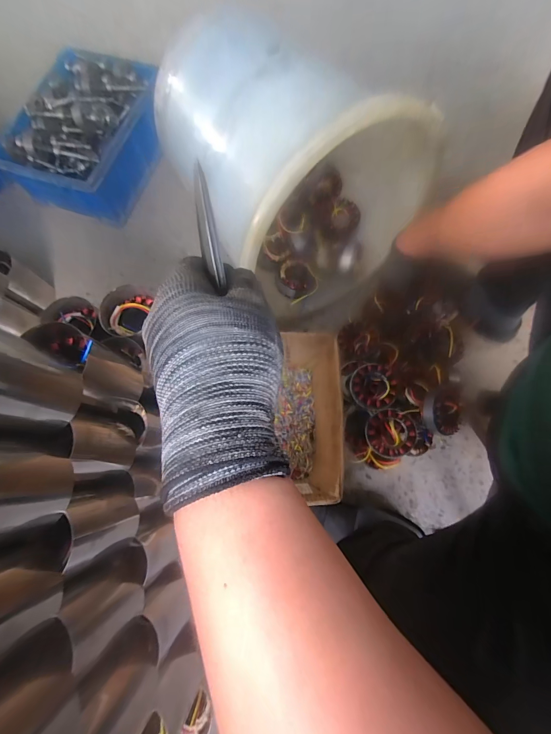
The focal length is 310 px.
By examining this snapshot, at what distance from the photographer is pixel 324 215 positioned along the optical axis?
28.19 inches

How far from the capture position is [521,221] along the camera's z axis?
0.316 metres

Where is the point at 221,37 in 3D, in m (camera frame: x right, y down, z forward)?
(-0.085, -0.523, 0.511)

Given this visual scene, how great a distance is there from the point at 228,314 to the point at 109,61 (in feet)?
3.420

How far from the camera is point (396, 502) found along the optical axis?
24.99 inches

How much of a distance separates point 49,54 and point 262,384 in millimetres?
1882

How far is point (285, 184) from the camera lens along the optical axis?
0.411 m

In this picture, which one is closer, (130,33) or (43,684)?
(43,684)

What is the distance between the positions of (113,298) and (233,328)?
17.75 inches

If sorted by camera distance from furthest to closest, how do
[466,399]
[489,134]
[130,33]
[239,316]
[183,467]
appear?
[130,33], [489,134], [466,399], [239,316], [183,467]

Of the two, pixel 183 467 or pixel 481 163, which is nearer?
pixel 183 467

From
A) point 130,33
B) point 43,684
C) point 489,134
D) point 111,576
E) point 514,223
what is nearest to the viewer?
point 43,684

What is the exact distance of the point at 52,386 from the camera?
319 millimetres

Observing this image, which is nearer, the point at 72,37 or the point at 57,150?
the point at 57,150

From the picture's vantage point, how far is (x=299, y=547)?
0.119 metres

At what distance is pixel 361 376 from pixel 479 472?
0.341 meters

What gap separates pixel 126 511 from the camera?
41.8 centimetres

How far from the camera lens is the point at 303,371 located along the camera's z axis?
2.324 feet

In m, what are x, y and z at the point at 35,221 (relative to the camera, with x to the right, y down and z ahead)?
(-0.631, -0.385, 0.852)

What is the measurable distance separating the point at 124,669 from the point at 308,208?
2.664 feet

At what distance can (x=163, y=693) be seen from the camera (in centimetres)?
36.9

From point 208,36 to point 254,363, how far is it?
25.55 inches

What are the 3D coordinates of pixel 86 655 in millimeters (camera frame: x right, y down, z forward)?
(-173, 266, 287)
